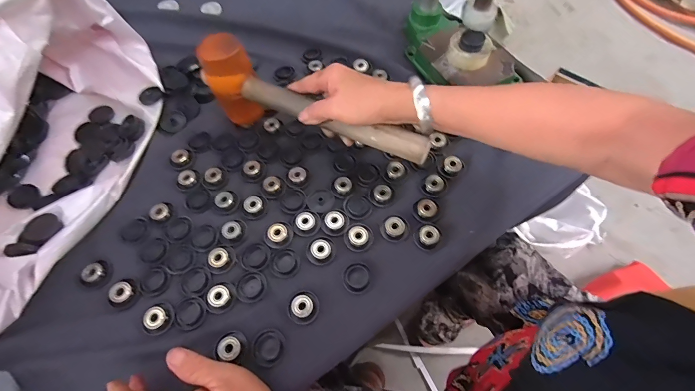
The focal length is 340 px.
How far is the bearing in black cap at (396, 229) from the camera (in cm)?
39.4
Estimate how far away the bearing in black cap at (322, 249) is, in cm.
38.6
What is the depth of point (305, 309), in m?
0.35
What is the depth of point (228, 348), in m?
0.34
